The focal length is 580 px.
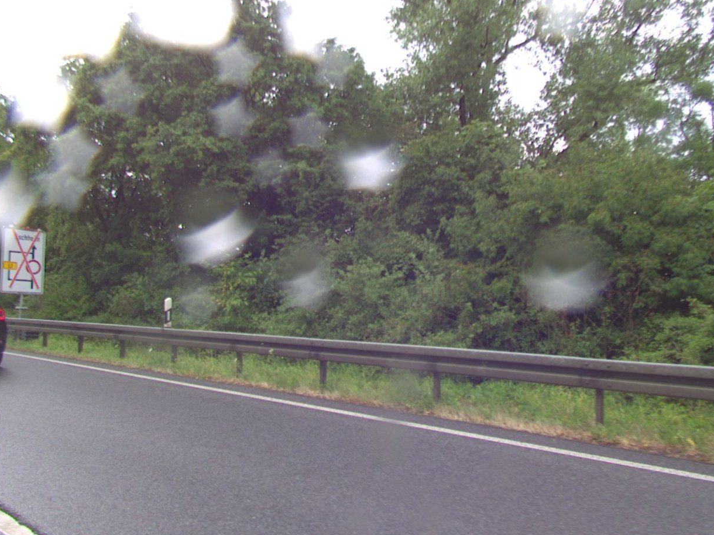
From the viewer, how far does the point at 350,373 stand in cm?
962

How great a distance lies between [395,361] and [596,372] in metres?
2.53

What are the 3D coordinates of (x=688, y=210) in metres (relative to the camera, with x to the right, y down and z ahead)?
(4.63, -0.77, 8.25)

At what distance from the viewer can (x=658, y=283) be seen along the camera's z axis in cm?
798

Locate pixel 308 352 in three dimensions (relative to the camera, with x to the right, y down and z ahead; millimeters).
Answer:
(-719, 1235, 8700)

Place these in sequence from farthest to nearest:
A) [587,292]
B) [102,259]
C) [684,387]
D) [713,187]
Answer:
1. [102,259]
2. [713,187]
3. [587,292]
4. [684,387]

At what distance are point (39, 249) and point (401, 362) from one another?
50.8ft

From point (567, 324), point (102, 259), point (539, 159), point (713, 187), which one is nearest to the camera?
point (567, 324)

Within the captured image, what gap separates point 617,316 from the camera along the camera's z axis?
8.89 m

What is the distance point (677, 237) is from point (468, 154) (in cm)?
463

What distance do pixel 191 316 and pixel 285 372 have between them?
4.91 metres

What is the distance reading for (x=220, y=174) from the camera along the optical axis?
15.9 meters

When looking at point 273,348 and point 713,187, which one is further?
point 273,348

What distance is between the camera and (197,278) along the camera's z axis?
16308 millimetres

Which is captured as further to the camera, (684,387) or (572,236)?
(572,236)

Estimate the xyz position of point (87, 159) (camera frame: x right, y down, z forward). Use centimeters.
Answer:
(-830, -323, 1793)

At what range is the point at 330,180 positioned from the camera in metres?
17.4

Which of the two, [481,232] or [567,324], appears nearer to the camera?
[567,324]

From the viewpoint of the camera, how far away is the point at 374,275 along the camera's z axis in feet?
33.6

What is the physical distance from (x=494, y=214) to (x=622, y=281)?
7.65ft

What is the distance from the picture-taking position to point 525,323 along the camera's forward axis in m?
9.17

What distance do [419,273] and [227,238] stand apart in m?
7.73

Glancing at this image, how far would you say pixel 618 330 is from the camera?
8625 mm
